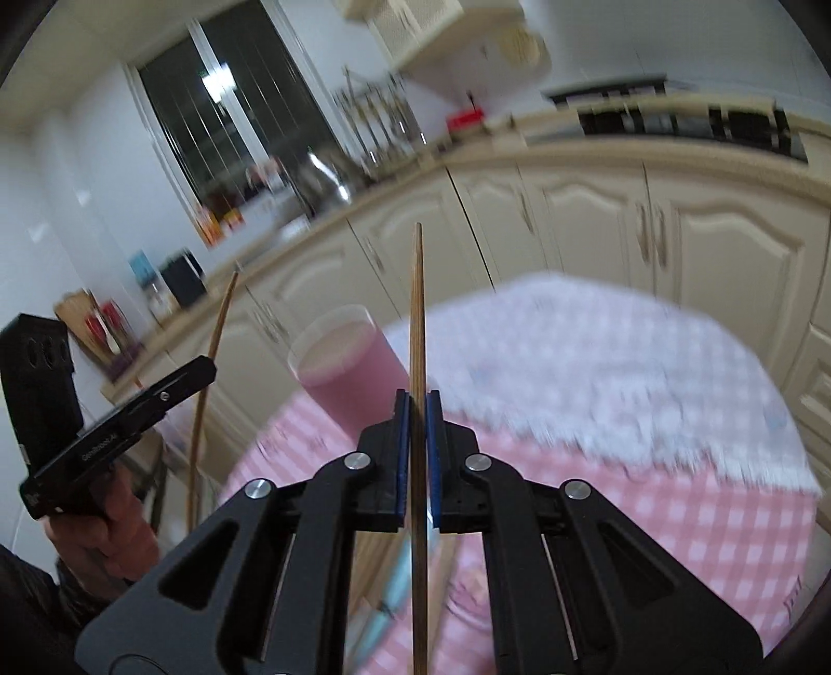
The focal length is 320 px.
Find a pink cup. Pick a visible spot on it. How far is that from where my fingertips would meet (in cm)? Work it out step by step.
Where the fingertips would meet: at (421, 408), depth ~ 12.9 cm
Pink cup: at (350, 368), depth ~ 22.1 cm
Ahead = object depth - fingertip depth = 22.1 - 12.9 = 9.2 cm
Right of the fingertips ~ -4.9 cm
Down from the fingertips ~ -0.2 cm
Distance = sqrt(ahead**2 + right**2 + down**2) = sqrt(9.2**2 + (-4.9)**2 + (-0.2)**2) = 10.4 cm
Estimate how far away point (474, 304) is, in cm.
40.3
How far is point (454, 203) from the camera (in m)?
1.195
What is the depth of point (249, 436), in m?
1.187
